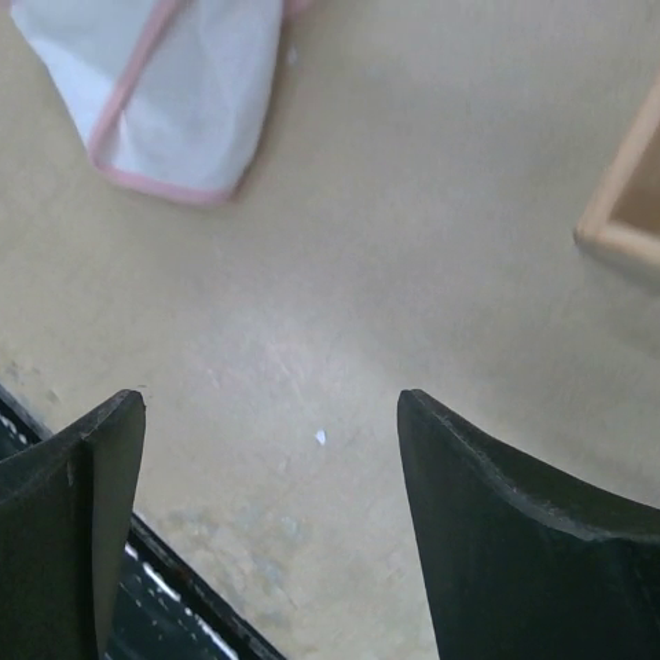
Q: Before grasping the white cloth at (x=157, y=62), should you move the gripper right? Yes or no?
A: No.
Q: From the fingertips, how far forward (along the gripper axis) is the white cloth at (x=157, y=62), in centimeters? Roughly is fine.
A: Estimated 21 cm.
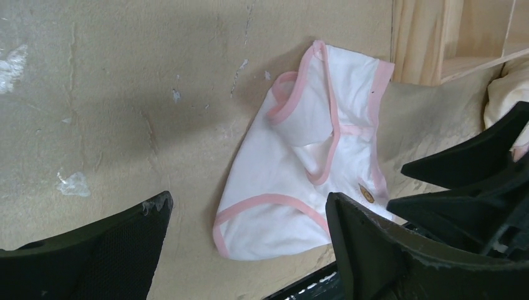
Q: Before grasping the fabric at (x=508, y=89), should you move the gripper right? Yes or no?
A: Yes.
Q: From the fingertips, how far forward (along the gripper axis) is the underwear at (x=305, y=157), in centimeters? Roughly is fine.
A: Estimated 6 cm.
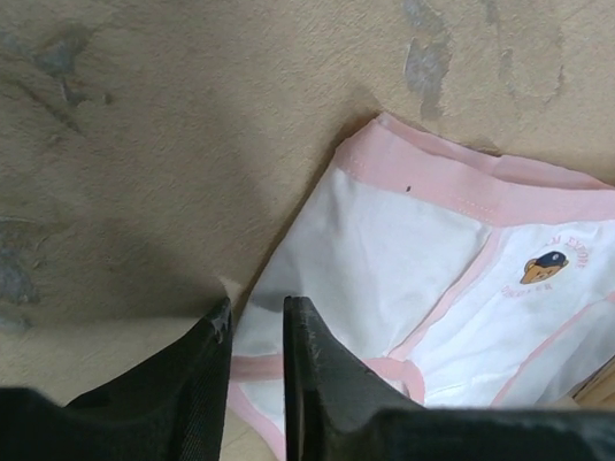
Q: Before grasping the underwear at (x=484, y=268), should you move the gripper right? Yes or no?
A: Yes.
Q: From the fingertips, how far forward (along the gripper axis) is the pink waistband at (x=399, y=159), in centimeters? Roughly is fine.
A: Estimated 3 cm.
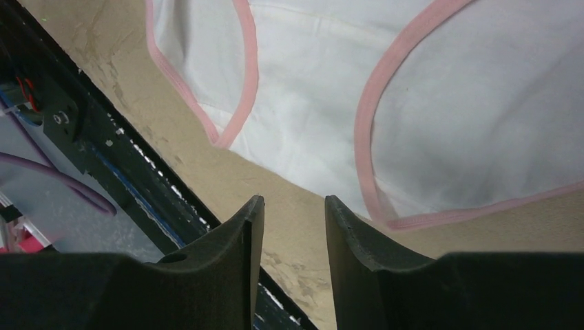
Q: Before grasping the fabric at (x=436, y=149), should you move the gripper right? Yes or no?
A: Yes.
